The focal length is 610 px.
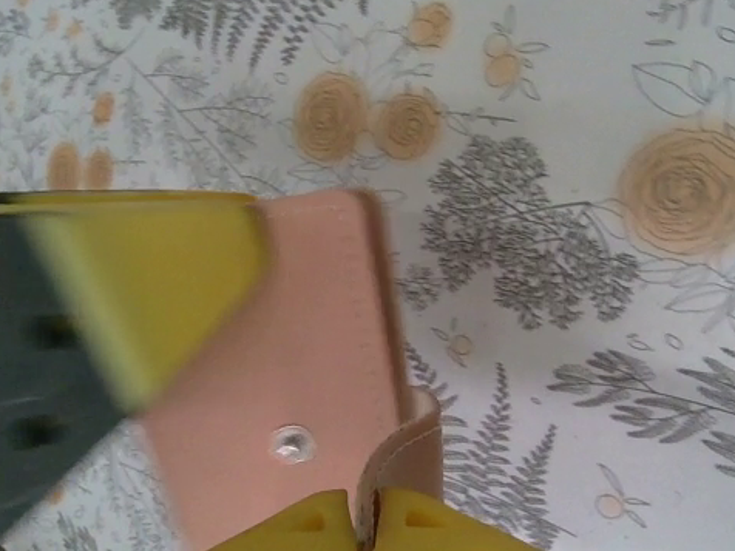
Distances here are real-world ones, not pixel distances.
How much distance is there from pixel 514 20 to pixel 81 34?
29.0 cm

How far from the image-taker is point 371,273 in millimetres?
120

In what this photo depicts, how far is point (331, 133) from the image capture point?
0.266 metres

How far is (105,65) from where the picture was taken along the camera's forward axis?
0.364 m

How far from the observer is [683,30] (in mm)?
191

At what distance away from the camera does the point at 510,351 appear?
0.712 ft

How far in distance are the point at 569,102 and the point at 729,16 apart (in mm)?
51

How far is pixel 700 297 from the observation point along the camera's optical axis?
0.185 meters

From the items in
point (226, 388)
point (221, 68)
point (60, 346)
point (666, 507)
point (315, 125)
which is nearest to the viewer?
point (60, 346)

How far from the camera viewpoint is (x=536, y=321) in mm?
213

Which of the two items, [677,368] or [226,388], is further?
[677,368]

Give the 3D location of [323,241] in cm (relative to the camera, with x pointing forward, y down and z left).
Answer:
(12.0, -0.7, 0.9)

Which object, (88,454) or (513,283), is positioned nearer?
(88,454)

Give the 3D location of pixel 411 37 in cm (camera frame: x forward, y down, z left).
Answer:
(24.5, -9.6, -1.8)

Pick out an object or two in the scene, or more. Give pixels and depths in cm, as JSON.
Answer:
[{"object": "small metal snap", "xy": [291, 443], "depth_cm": 13.3}]

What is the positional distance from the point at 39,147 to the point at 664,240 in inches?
15.30

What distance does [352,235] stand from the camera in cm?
11.9

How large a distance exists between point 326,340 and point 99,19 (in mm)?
337
